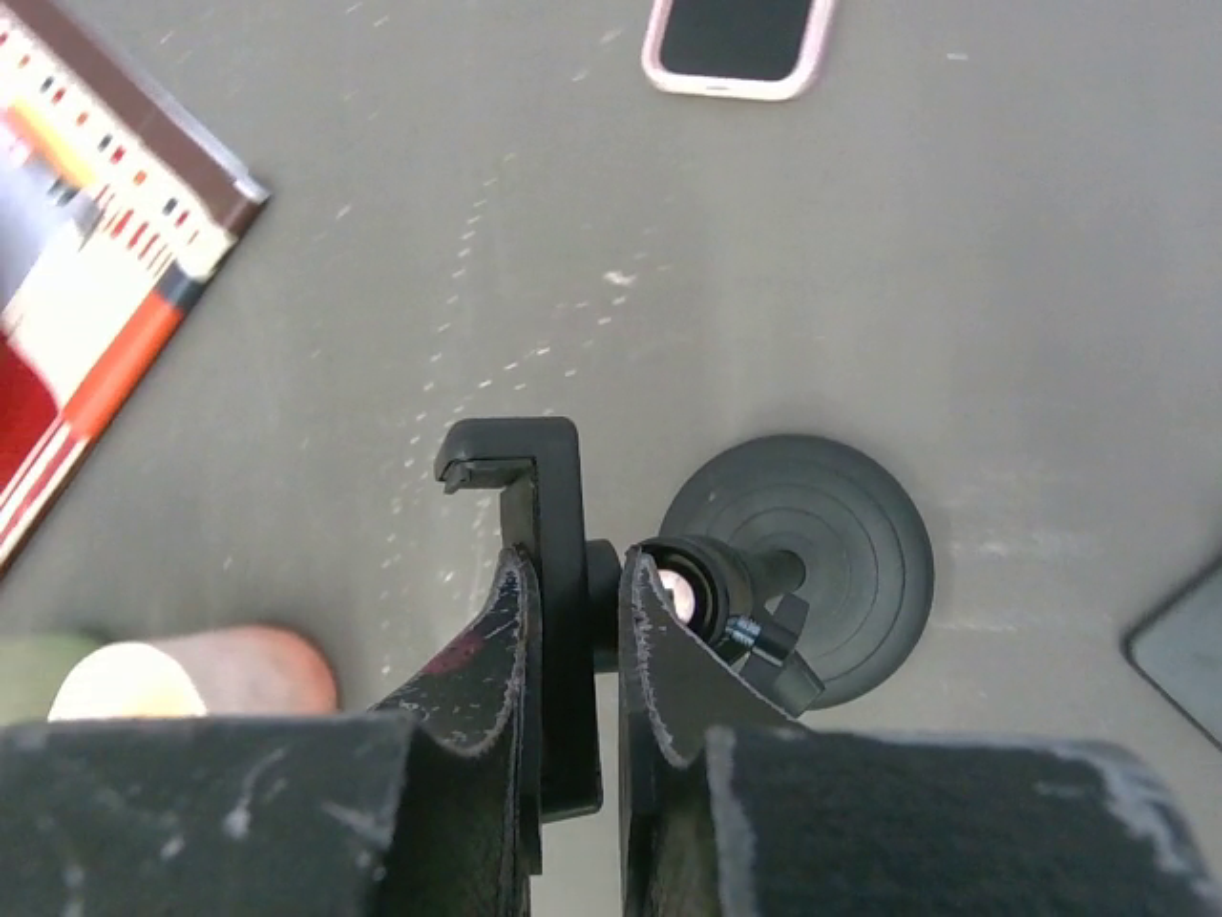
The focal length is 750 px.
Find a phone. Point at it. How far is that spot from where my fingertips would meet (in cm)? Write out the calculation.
Where the fingertips would meet: pixel (592, 566), depth: about 14.9 cm
Phone: pixel (736, 48), depth: about 33.4 cm
Ahead = object depth - fingertip depth = 33.4 - 14.9 = 18.5 cm
Right of the fingertips: about 6.0 cm
Down from the fingertips: about -20.7 cm
Distance = sqrt(ahead^2 + right^2 + down^2) = sqrt(18.5^2 + 6.0^2 + (-20.7)^2) = 28.4 cm
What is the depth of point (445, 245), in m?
0.378
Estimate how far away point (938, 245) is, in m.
0.311
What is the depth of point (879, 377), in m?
0.314
